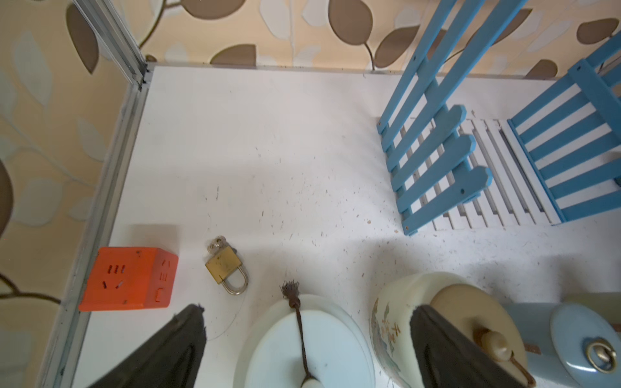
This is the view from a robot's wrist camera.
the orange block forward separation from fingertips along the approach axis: 4.1 inches.
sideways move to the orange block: Left by 7.3 inches.
